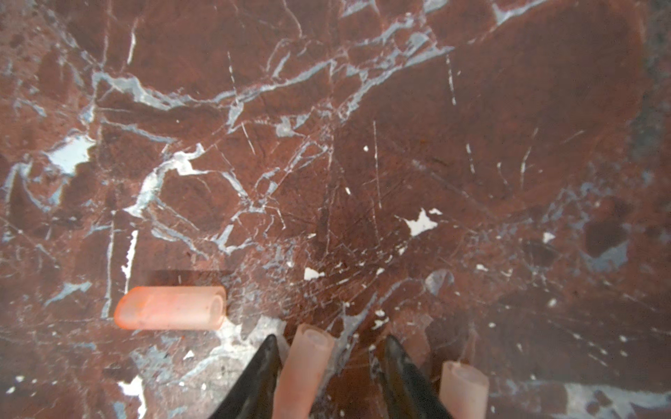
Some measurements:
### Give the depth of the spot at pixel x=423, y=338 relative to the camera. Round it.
About 10 cm

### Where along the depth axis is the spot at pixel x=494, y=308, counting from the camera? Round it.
About 10 cm

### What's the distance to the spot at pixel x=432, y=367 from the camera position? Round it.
About 10 cm

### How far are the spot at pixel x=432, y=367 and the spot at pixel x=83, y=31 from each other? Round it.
About 21 cm

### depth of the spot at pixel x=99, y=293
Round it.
About 10 cm

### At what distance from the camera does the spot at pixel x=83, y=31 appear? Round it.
About 11 cm

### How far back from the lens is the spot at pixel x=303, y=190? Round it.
About 10 cm

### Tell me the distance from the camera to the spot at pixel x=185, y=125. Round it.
About 10 cm

